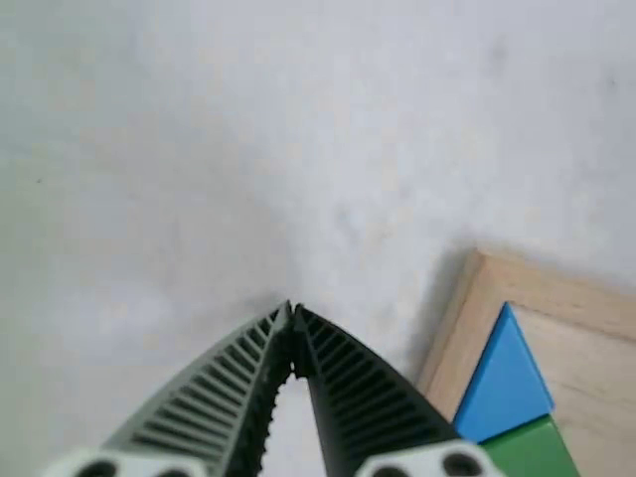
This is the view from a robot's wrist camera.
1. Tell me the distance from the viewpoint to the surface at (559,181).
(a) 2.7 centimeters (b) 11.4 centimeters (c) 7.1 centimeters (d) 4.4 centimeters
(b) 11.4 centimeters
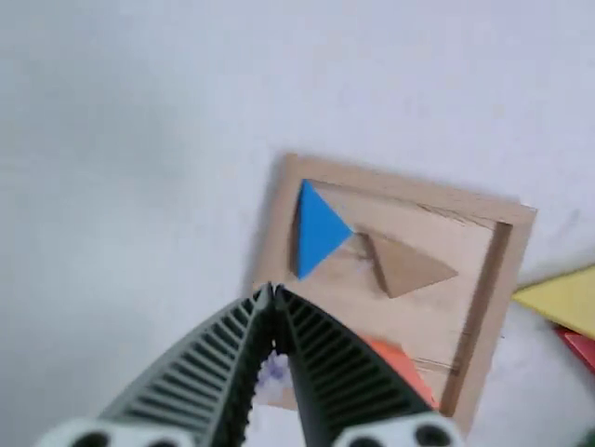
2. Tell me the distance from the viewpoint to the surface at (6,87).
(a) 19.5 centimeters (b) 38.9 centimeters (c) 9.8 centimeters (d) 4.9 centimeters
(a) 19.5 centimeters
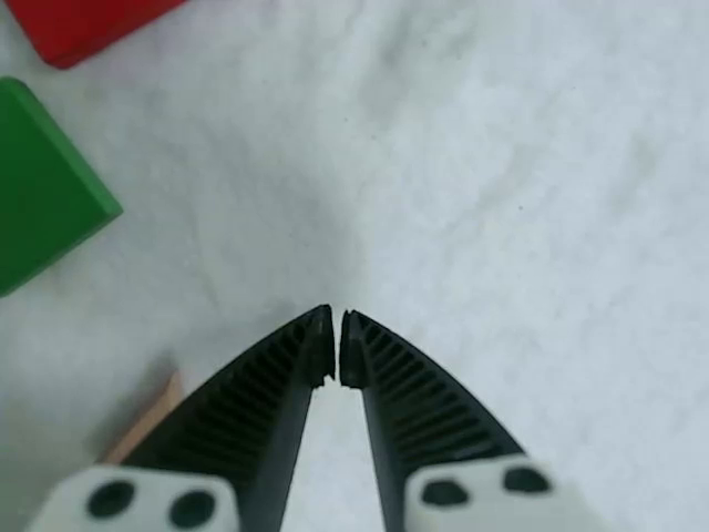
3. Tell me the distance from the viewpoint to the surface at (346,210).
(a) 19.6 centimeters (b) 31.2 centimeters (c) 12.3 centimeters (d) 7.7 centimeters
(c) 12.3 centimeters
